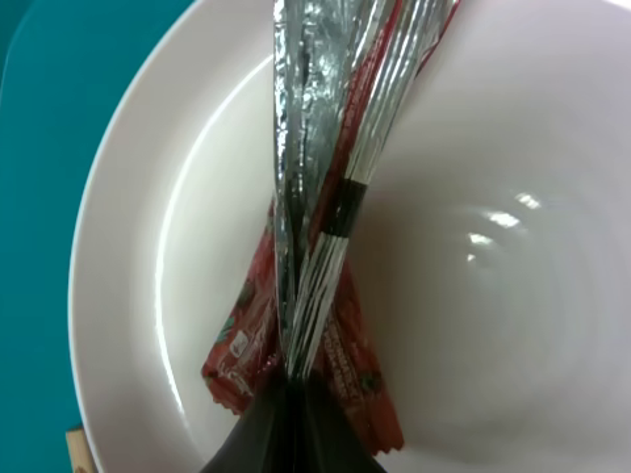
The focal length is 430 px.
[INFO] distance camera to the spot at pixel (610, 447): 9 cm
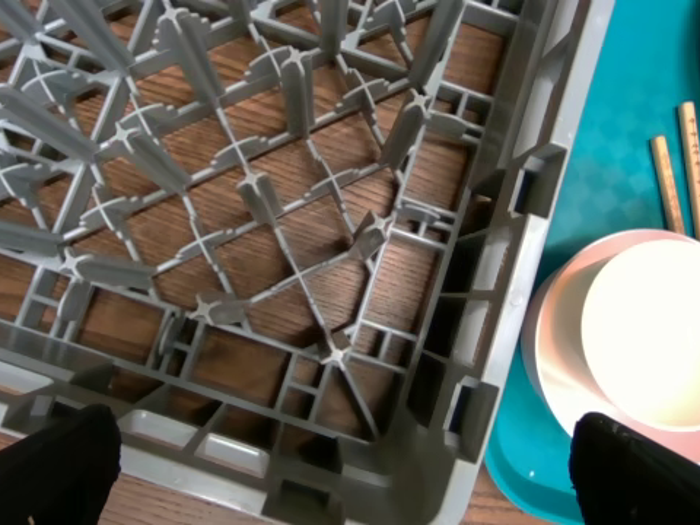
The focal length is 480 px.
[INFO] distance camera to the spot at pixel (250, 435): 25 cm
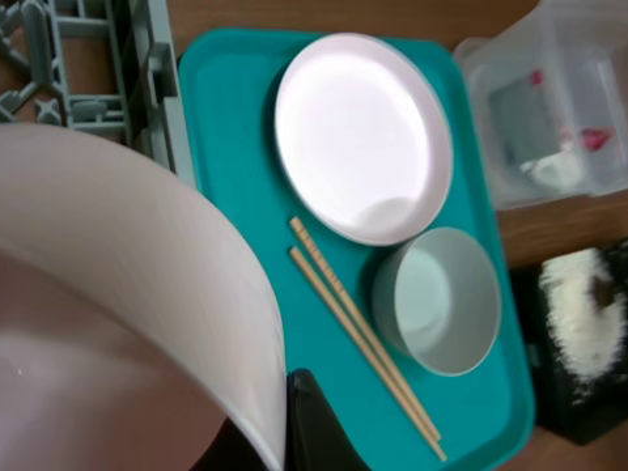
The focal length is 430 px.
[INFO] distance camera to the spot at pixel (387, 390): 37 cm
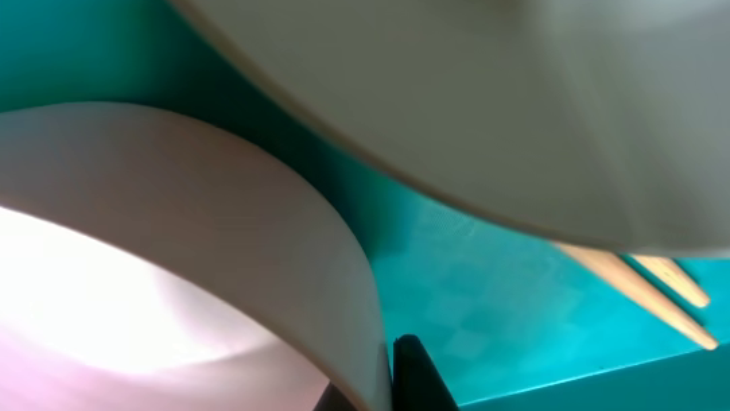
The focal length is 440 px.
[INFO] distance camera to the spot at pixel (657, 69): 6 cm
